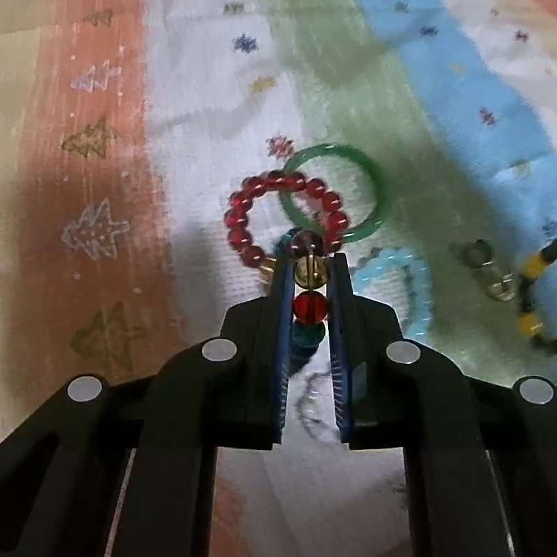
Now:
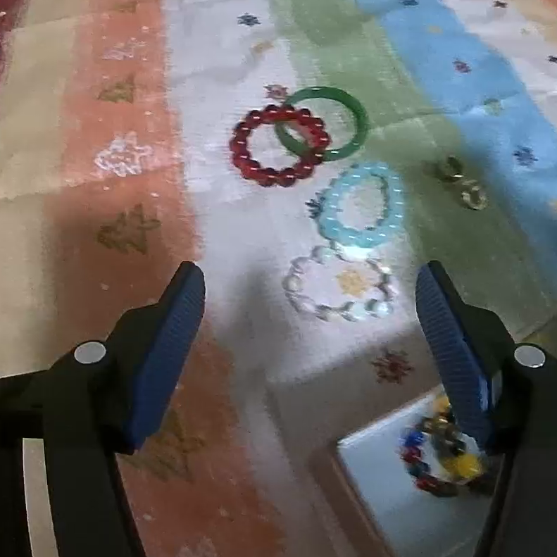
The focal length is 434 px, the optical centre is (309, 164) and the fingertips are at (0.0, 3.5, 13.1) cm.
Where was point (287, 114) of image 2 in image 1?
[295, 183]
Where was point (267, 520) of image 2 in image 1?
out of view
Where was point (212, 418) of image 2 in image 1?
out of view
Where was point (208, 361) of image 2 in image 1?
[221, 505]
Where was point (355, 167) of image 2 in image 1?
[375, 253]
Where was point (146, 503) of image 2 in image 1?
out of view
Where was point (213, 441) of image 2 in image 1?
out of view
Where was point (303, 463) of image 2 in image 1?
out of view
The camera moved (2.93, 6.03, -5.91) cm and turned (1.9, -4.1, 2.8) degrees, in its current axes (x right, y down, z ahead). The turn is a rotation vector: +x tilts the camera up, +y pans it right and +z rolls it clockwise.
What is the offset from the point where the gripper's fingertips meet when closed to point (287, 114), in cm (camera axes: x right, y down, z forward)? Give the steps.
In image 1: (295, 183)
Lens distortion: small
Without the rotation = (295, 183) rotated by (-1.9, 4.1, -2.8) degrees = (327, 197)
Shift in y = 197 − 114 = 83 px
Pixels from centre = 197 − 164 = 33 px
Depth = (focal length × move down − pixels from centre × move ahead) ÷ shift = (434 × 6.03 − 33 × (-5.91)) ÷ 83 = (2617.02 − (-195.03)) ÷ 83 = 2812.05 ÷ 83 = 33.9 cm
Right of the camera = (x − centre x) × depth ÷ focal length = (287 − 309) × 33.9 ÷ 434 = -1.7 cm
Down from the camera = (y − centre y) × depth ÷ focal length = (114 − 164) × 33.9 ÷ 434 = -3.9 cm
Offset = (right, down, depth) − fingertips = (-1.7, -3.9, 33.9) − (0.0, 3.5, 13.1) = (-1.7, -7.4, 20.8) cm
Between the fingers? no
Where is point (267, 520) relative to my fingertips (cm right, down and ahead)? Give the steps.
In image 1: out of view, so can't triangulate
Depth by eye ≈ 15.8 cm
Right of the camera ≈ -2.0 cm
Down from the camera ≈ 17.3 cm
Offset = (right, down, depth) − fingertips = (-2.0, 17.3, 15.8) − (0.0, 3.5, 13.1) = (-2.0, 13.8, 2.7) cm
Between the fingers? no
